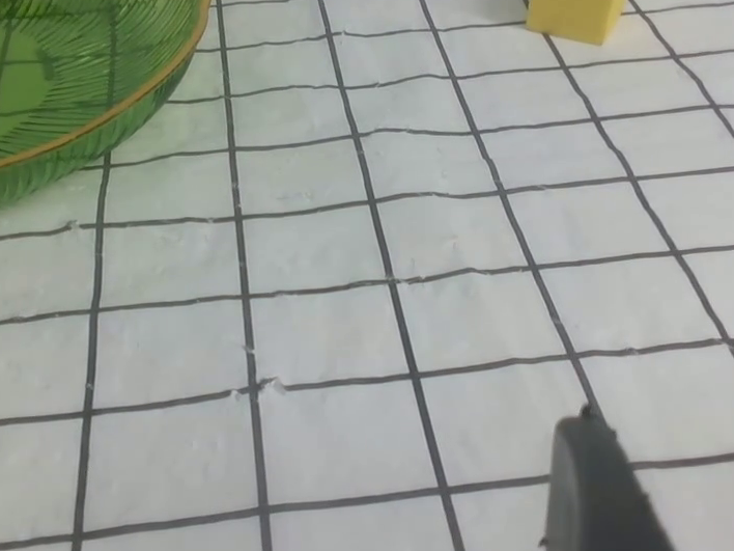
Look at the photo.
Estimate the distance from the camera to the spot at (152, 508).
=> about 0.242 m
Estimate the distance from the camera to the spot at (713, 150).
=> about 0.356 m
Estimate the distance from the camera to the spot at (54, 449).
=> about 0.255 m
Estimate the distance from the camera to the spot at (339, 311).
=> about 0.294 m
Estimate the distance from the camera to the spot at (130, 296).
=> about 0.298 m
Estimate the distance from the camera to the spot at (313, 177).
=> about 0.343 m
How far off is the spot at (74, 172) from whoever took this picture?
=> about 0.343 m
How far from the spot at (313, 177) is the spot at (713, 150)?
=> about 0.149 m
